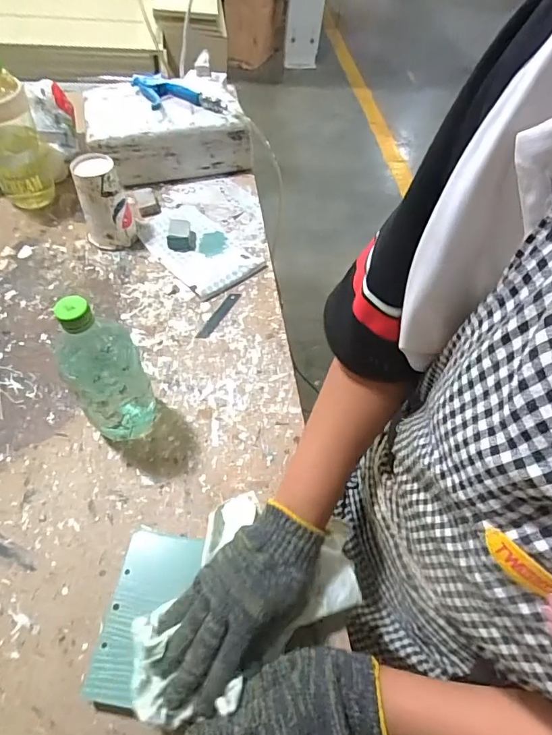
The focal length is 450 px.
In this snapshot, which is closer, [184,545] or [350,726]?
[350,726]

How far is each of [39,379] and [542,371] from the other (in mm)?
606

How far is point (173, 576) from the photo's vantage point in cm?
46.0

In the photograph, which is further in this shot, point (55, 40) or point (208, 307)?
point (55, 40)

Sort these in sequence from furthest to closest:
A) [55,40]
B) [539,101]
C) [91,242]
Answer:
[55,40]
[91,242]
[539,101]

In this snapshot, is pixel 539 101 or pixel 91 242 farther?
pixel 91 242

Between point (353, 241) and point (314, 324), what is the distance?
53.0 cm

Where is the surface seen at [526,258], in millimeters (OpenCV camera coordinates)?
(119, -52, 212)

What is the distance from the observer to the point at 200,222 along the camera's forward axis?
79.7 cm

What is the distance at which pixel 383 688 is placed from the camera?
1.223ft

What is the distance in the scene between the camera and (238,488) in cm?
52.3

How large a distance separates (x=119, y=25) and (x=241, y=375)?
1.65m

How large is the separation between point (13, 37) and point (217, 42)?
709mm

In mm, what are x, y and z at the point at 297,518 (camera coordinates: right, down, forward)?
(21, 142, 419)

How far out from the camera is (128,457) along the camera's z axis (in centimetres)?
54.6

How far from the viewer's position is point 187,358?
0.63 metres

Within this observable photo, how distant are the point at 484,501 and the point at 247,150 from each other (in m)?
0.82

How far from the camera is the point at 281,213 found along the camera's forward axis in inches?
84.26

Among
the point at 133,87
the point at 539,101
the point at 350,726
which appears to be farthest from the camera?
the point at 133,87

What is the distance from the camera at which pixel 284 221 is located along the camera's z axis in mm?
2107

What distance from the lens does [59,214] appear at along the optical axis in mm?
823

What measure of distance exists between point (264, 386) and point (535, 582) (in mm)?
416

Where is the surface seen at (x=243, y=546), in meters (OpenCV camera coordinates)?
(-0.030, 0.167, 0.416)
